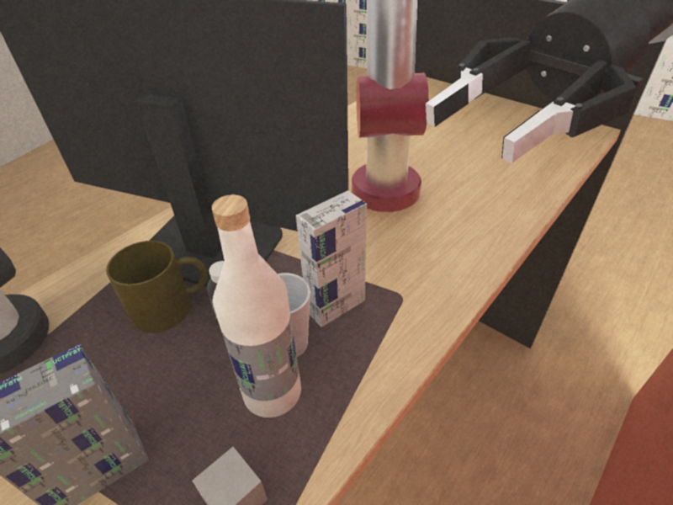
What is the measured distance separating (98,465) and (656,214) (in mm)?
2506

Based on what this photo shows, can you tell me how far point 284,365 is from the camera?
51.8cm

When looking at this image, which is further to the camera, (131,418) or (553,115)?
(131,418)

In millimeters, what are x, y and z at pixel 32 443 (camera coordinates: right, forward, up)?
(-277, 418, -174)

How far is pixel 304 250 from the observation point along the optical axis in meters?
0.596

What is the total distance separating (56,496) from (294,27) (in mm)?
553

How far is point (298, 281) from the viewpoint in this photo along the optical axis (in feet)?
1.985

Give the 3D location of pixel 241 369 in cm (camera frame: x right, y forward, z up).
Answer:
(-10.6, 51.0, -13.0)

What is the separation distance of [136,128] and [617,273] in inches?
76.58

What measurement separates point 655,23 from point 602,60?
0.079 meters

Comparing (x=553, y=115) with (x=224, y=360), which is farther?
(x=224, y=360)

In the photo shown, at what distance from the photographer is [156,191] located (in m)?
0.755

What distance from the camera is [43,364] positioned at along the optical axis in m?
0.442

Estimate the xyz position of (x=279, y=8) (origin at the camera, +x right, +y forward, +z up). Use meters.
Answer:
(-0.060, 0.486, 0.258)

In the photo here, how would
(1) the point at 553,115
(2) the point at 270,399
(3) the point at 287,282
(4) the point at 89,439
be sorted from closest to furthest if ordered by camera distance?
1. (1) the point at 553,115
2. (4) the point at 89,439
3. (2) the point at 270,399
4. (3) the point at 287,282

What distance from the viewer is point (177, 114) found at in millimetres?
609

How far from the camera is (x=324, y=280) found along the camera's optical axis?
0.615 meters

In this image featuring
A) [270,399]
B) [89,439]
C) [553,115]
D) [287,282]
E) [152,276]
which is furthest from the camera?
[152,276]

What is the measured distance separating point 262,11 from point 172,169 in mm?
274

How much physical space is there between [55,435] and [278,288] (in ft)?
0.815

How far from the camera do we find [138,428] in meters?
0.566

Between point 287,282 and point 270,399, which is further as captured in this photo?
point 287,282

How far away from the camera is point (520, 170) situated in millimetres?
964
